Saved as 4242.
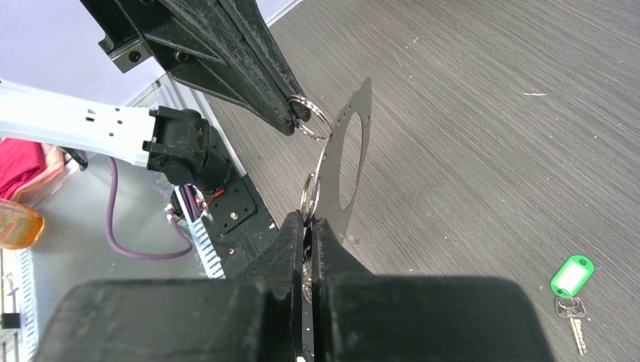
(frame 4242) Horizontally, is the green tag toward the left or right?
right

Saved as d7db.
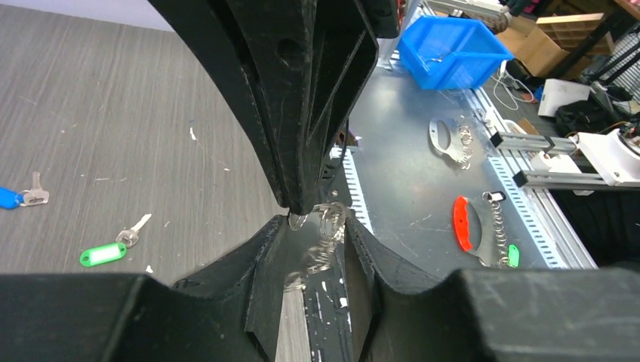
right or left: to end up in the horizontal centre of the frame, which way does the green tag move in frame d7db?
right

